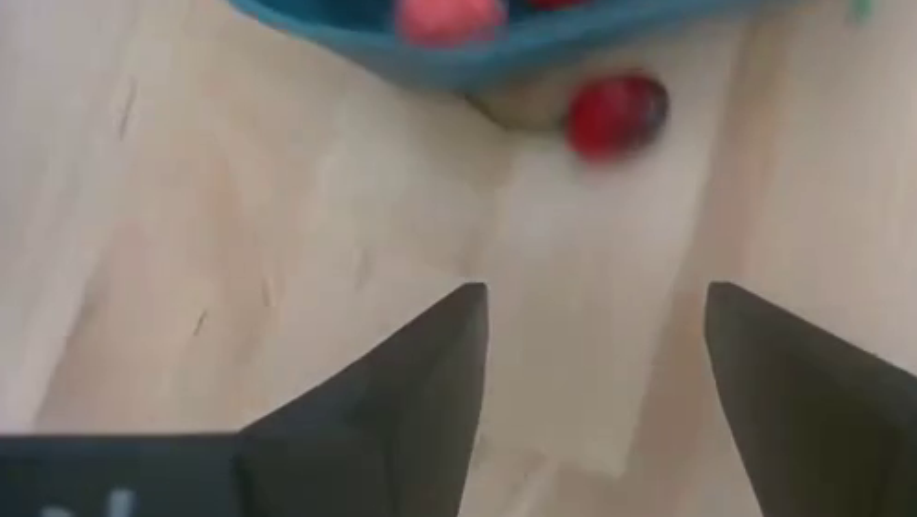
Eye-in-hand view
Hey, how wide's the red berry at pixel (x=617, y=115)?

~2.2 cm.

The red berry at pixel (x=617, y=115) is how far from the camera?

~13.0 cm.

